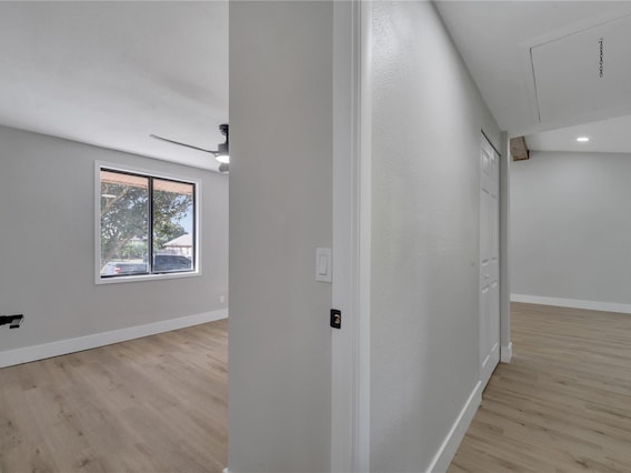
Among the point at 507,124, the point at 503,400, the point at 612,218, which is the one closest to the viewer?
the point at 503,400

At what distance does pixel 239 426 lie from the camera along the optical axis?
1482 millimetres

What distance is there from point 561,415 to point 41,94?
4.62m

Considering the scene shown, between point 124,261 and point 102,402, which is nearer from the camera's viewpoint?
point 102,402

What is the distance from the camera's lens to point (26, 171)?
362 cm

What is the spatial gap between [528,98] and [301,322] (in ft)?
8.57

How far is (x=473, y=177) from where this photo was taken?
7.64 ft

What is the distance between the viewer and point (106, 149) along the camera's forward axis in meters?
4.15

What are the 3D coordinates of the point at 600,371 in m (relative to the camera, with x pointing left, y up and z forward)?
(-2.72, -1.29, 3.05)

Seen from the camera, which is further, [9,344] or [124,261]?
[124,261]

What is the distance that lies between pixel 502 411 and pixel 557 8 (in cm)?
253

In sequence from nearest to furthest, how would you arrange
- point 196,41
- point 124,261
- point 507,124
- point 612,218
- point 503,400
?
point 196,41
point 503,400
point 507,124
point 124,261
point 612,218

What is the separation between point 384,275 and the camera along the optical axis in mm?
1208

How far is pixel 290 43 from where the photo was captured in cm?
129

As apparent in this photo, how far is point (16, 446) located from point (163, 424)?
2.77 ft

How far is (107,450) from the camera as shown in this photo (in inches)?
83.2

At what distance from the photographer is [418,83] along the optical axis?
4.84 ft

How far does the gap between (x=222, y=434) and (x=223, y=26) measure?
2.51 meters

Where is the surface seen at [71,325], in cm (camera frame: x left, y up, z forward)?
(275, -101, 389)

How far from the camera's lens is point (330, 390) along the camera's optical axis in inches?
45.3

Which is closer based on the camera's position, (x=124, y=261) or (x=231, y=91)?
(x=231, y=91)

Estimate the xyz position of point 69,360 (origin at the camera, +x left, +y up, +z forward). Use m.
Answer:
(2.59, -1.31, 3.64)

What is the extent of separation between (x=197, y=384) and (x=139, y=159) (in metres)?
3.03
